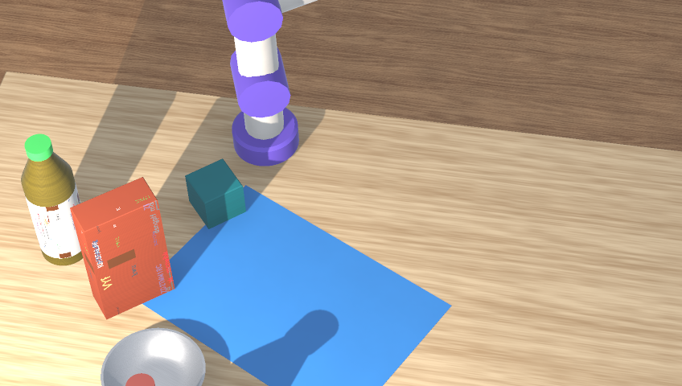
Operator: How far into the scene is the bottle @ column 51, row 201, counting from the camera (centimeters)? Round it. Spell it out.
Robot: one hundred seventy-eight centimetres
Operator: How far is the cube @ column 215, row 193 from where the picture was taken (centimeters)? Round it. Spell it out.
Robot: one hundred eighty-seven centimetres
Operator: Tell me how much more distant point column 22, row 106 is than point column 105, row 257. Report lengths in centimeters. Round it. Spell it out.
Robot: thirty centimetres
